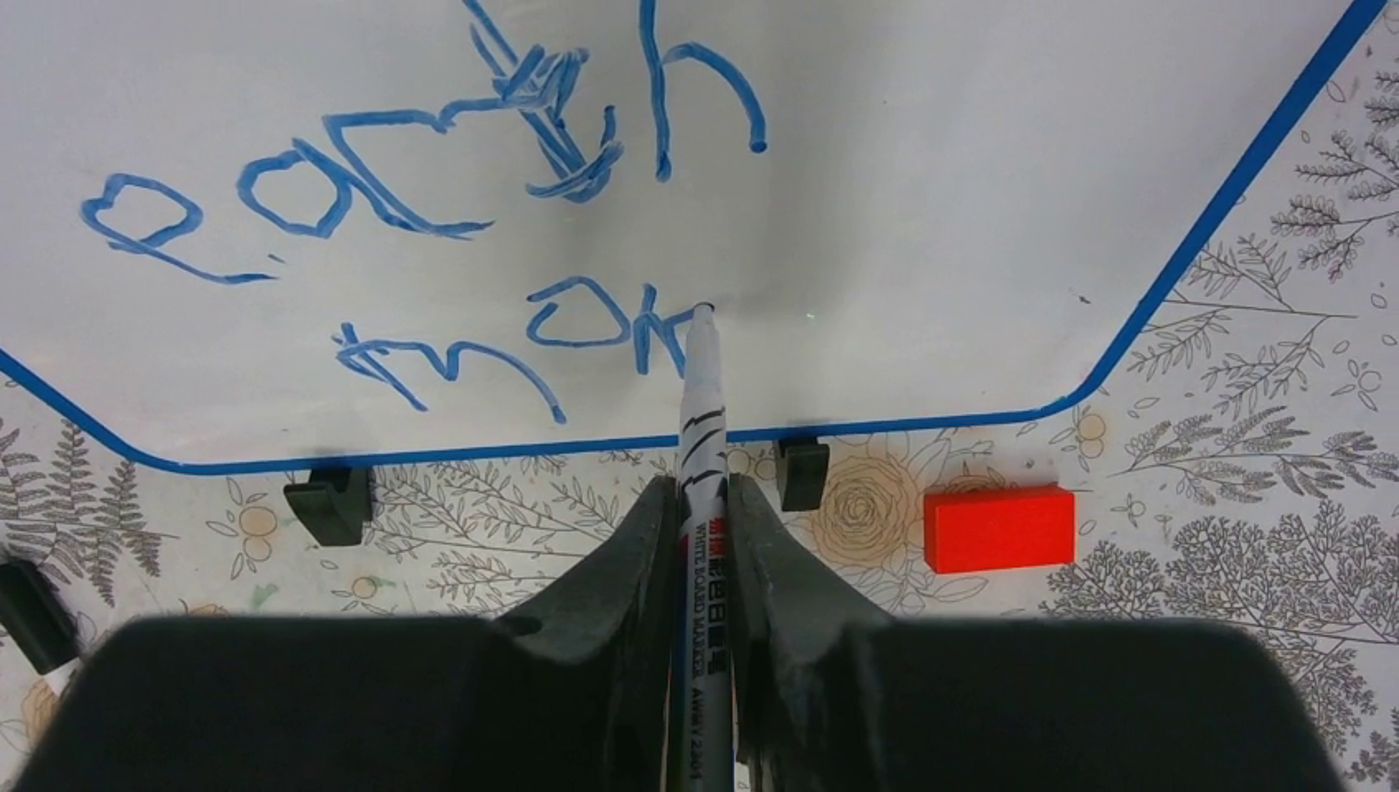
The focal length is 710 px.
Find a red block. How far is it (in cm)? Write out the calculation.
Location: (1003, 528)
Edge pixels: (926, 534), (1072, 524)
Apparent span = √((1072 - 926)² + (534 - 524)²) = 146 px
Actual span ≈ 5.2 cm
Distance = focal length × actual span / apparent span = 710 × 5.2 / 146 = 25.3 cm
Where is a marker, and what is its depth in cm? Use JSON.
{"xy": [37, 622], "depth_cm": 24.0}
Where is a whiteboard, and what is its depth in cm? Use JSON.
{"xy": [381, 215], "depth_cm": 14.9}
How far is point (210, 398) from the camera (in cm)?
19.4
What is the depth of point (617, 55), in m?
0.123
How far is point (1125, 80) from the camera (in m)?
0.131
